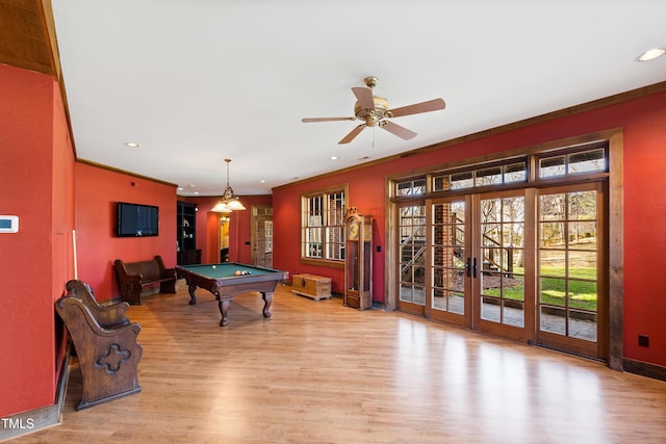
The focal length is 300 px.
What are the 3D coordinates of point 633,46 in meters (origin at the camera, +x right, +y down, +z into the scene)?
(2.18, -1.28, 2.18)

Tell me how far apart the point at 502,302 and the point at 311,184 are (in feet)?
15.9

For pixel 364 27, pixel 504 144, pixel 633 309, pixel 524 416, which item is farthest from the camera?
pixel 504 144

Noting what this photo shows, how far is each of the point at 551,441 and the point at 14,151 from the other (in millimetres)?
4247

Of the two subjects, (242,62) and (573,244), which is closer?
(242,62)

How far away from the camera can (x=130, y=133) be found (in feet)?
13.0

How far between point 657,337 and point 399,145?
11.8 ft

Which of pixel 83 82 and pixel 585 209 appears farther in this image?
pixel 585 209

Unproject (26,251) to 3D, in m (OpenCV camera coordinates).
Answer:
(-2.21, 0.21, 2.17)

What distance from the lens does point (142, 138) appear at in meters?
4.19

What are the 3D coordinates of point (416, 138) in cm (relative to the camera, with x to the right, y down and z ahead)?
(121, -121, 435)

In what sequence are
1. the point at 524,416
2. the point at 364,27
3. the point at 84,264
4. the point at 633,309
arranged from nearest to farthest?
the point at 364,27 → the point at 524,416 → the point at 633,309 → the point at 84,264

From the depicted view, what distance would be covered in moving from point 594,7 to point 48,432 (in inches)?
181

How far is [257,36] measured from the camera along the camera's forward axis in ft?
6.68

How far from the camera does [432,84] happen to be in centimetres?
271

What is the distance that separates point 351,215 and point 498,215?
2.52 meters

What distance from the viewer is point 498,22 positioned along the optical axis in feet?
6.32

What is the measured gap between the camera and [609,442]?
202 centimetres

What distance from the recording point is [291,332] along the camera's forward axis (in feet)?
14.0

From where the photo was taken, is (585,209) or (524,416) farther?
(585,209)

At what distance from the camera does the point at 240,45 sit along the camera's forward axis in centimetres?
212

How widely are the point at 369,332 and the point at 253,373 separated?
183 centimetres

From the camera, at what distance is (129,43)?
2080 mm
